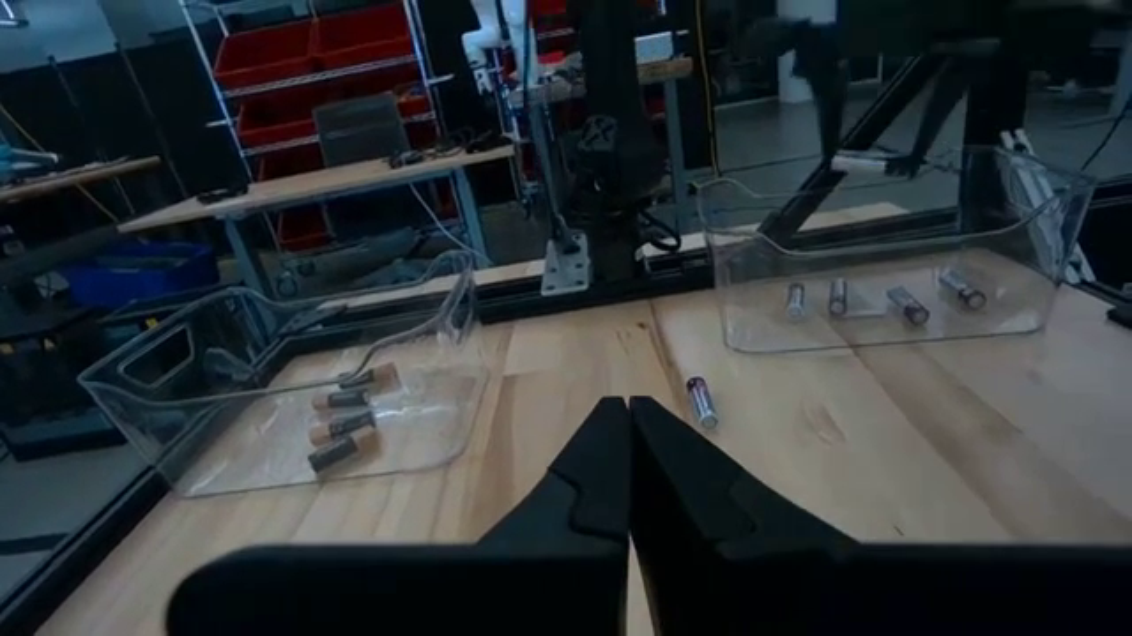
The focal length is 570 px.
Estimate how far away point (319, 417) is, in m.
0.381
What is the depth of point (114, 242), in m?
3.094
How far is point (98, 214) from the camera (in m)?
3.487
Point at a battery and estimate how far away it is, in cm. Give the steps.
Position in the image: (913, 310)
Endpoints: (892, 289), (924, 322)
Size in the image = √((924 − 892)² + (322 − 289)²) = 46 px
Actual size ≈ 3.4 cm
Distance = focal length × actual size / size in the image = 570 × 3.4 / 46 = 42.1 cm
